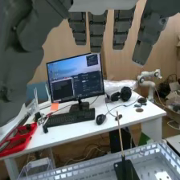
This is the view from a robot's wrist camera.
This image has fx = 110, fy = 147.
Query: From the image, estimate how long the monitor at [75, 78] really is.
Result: I'd put the monitor at [75, 78] at 54.0 cm.
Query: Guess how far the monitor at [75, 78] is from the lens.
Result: The monitor at [75, 78] sits about 108.3 cm away.
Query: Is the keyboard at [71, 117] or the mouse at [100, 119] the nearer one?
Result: The mouse is nearer.
